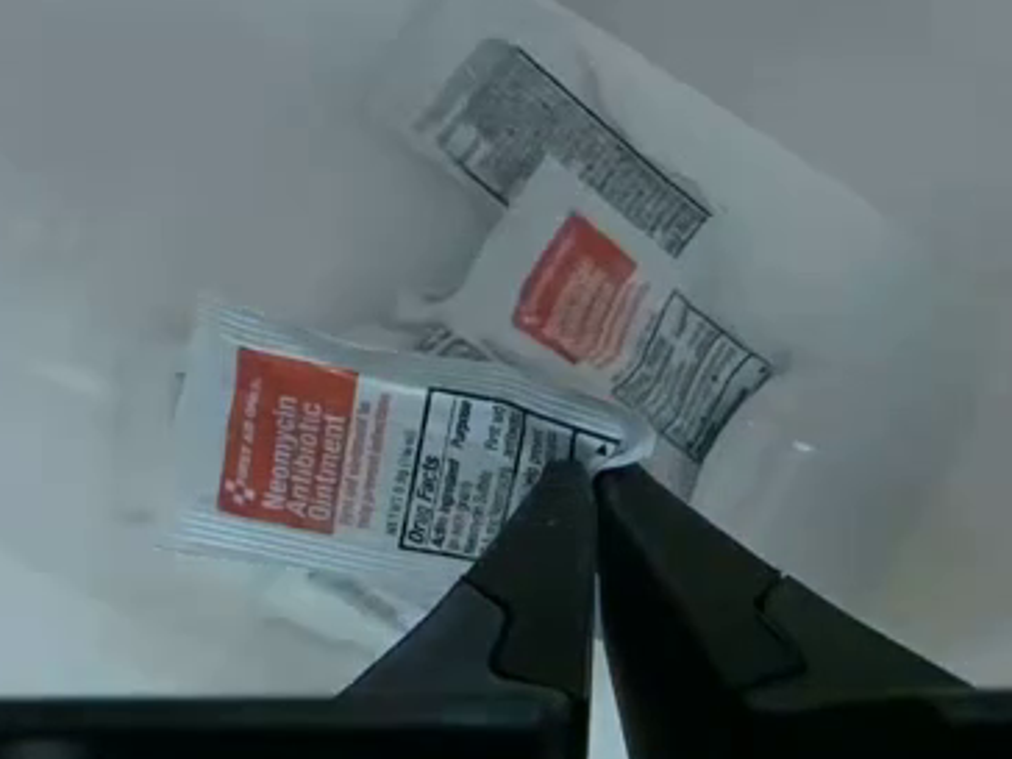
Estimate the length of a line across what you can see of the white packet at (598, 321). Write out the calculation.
True size ~ 5.4 cm
Opposite edges: (485, 243), (730, 412)
Apparent size = sqrt((730 - 485)**2 + (412 - 243)**2) = 298 px
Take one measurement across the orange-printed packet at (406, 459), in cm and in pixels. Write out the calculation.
True size ~ 3.6 cm
Opposite edges: (383, 571), (429, 356)
Apparent size = sqrt((429 - 383)**2 + (571 - 356)**2) = 220 px
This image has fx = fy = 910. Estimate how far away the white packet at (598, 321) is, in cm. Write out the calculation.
Depth = focal length * true size / apparent size = 910 * 5.4 / 298 = 16.5 cm
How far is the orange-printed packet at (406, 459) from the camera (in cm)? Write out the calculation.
Depth = focal length * true size / apparent size = 910 * 3.6 / 220 = 14.9 cm
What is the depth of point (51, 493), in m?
0.153
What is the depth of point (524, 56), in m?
0.153
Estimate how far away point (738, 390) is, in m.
0.164
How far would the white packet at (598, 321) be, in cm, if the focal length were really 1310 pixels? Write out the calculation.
Depth = focal length * true size / apparent size = 1310 * 5.4 / 298 = 23.7 cm
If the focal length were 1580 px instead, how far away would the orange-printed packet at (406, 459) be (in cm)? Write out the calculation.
Depth = focal length * true size / apparent size = 1580 * 3.6 / 220 = 25.9 cm
